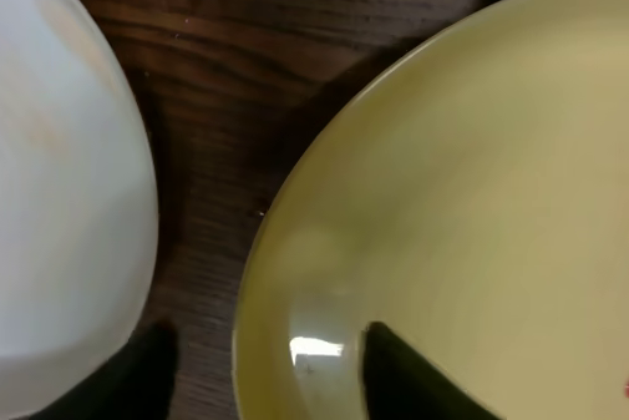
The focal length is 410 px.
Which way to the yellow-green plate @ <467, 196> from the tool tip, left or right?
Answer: Right!
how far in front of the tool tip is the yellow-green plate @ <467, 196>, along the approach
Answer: The yellow-green plate @ <467, 196> is 3.9 cm ahead.
